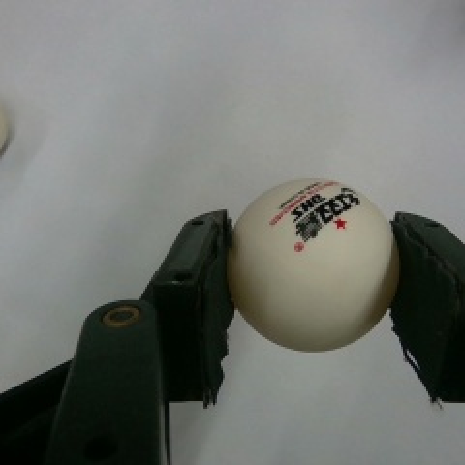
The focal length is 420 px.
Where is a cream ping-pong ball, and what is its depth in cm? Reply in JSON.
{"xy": [312, 252], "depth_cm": 7.4}
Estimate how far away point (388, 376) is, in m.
0.21
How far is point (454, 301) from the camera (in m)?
0.06
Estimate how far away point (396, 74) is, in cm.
23.9
